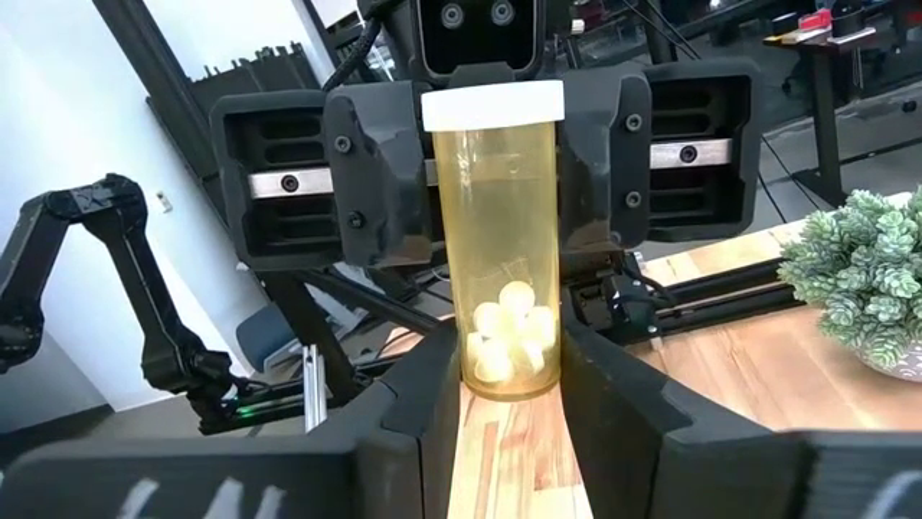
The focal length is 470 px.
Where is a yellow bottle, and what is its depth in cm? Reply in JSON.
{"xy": [487, 121], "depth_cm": 8.0}
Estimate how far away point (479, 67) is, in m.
0.146
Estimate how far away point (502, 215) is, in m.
0.087
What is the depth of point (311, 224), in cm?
15.7
